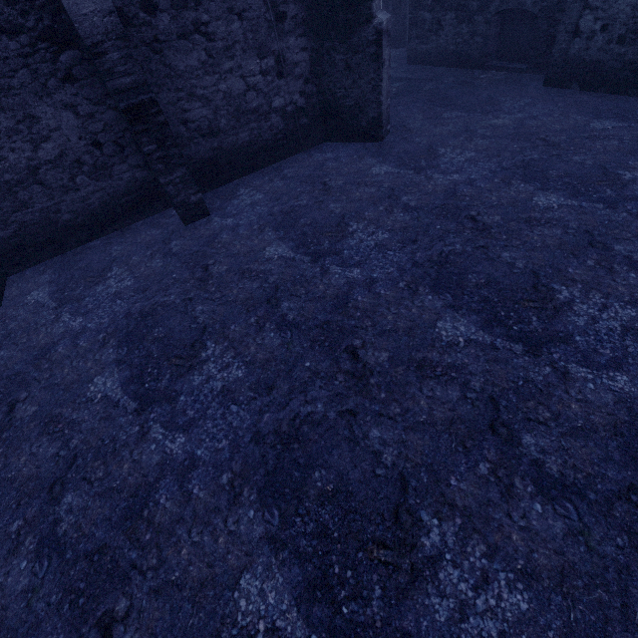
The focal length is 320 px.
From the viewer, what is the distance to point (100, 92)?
590 centimetres

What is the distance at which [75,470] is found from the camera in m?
3.59

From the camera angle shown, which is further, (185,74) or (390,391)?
(185,74)

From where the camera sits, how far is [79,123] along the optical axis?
19.7ft

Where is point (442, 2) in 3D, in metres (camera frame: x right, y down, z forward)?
(4.04, -10.39, 10.48)

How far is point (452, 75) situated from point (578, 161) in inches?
281

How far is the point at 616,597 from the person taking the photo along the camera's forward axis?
2.24 metres

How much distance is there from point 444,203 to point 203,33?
5.68 meters

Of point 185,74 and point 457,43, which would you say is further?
point 457,43

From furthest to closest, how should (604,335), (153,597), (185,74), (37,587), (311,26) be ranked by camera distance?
(311,26) → (185,74) → (604,335) → (37,587) → (153,597)

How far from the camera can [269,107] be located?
7.53 m

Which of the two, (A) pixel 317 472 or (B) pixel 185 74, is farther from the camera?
(B) pixel 185 74

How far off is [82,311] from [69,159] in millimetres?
3154

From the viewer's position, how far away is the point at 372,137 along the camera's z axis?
8.12 m

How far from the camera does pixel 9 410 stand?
434cm

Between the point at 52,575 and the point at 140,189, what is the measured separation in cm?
689

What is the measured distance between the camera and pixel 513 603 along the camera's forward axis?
231 centimetres

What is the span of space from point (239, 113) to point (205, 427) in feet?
22.9

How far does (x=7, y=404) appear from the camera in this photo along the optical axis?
442 cm

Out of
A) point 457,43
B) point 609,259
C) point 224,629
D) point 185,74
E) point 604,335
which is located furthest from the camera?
point 457,43

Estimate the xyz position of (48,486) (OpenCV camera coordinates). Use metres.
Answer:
(-2.98, 1.85, 3.51)

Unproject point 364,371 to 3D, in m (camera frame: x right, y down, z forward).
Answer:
(0.54, 0.62, 3.79)

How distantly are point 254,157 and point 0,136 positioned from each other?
186 inches
